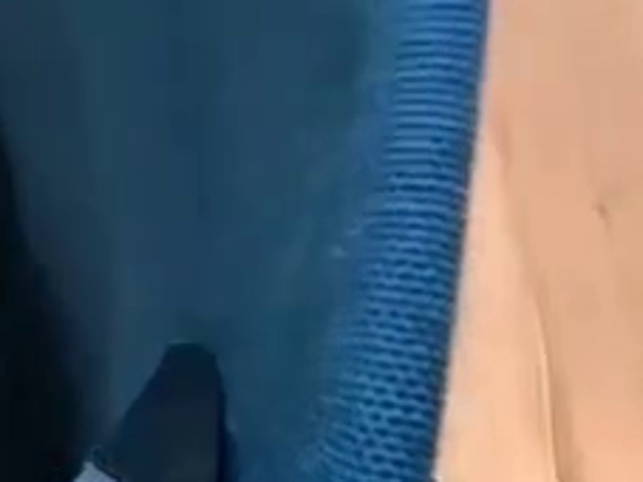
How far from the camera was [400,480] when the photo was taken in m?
0.06

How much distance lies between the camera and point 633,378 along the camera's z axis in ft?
0.60

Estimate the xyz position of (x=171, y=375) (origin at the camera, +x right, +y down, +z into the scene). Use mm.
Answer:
(-16, 14, 96)

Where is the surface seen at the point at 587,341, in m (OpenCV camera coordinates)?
(0.048, 0.019, 0.184)

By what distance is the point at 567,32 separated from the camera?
176mm

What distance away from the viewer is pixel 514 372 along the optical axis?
0.19m

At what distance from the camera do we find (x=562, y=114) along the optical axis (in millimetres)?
179

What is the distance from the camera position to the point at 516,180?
0.607 feet

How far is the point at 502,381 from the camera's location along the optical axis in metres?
0.19

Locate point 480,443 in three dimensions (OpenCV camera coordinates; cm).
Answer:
(3.1, 4.2, 19.9)

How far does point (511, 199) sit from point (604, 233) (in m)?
0.02

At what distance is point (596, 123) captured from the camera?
0.579ft

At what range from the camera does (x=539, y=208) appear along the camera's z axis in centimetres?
18.4

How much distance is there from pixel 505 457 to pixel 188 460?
5.26 inches
